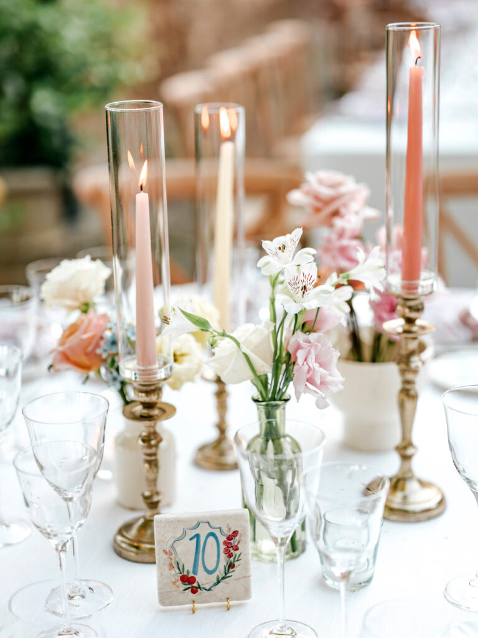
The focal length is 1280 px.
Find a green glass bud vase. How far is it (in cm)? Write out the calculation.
Position in the image: (276, 447)
Edge pixels: (272, 400), (273, 561)
Apparent span = sqrt((273 - 272)^2 + (561 - 400)^2) = 161 px
True span: about 16.5 cm
Distance from the camera = focal length * true span / apparent span = 1280 * 16.5 / 161 = 131.2 cm
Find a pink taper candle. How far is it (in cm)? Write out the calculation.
Position in the image: (413, 178)
Edge pixels: (411, 291), (415, 32)
Apparent span = sqrt((415 - 411)^2 + (291 - 32)^2) = 259 px
True span: about 28.5 cm
Distance from the camera = focal length * true span / apparent span = 1280 * 28.5 / 259 = 140.8 cm
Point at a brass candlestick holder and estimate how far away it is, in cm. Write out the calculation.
Position in the image: (408, 362)
Edge pixels: (404, 295), (410, 521)
Apparent span = sqrt((410 - 404)^2 + (521 - 295)^2) = 226 px
True span: about 25.5 cm
Distance from the camera = focal length * true span / apparent span = 1280 * 25.5 / 226 = 144.4 cm
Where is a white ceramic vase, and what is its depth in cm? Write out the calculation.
Position in the image: (373, 402)
Edge pixels: (354, 449), (428, 342)
Apparent span = sqrt((428 - 354)^2 + (449 - 342)^2) = 130 px
True span: about 15.8 cm
Distance from the camera = focal length * true span / apparent span = 1280 * 15.8 / 130 = 155.6 cm
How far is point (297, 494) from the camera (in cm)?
119.7
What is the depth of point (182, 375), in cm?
142.9
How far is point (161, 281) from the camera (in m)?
1.35
